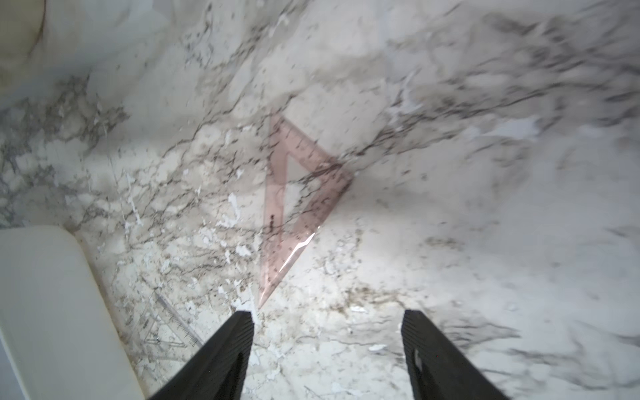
Query: Give the range difference of the spot at (62, 121) relative to the spot at (314, 238). Give it in centimeters.
Result: Around 6.4 centimetres, I think.
Query: In this image, is the spot at (336, 185) over 27 centimetres away from the camera?
Result: Nope
Query: What's the z-distance of the spot at (519, 48) from the camera? Give it in centimeters.
Result: Roughly 10.7 centimetres from the viewpoint.
Query: Q: distance between the spot at (503, 80) and the spot at (62, 121)? Give it in centimeters.
Result: I'd say 35.2 centimetres.
Query: Report the depth value at the spot at (503, 80). Give it in centimeters.
Result: Estimated at 11.0 centimetres.
Query: camera to the spot at (391, 119) distance pls
Give it in centimeters.
Result: The camera is 12.7 centimetres from the spot at (391, 119).
Query: Find the distance between the spot at (569, 275) and the camera. Give it in centimeters.
Result: Maybe 11.1 centimetres.
Query: how far between the spot at (314, 238) and the spot at (336, 185)
Give it in centimeters.
Result: About 3.6 centimetres apart.
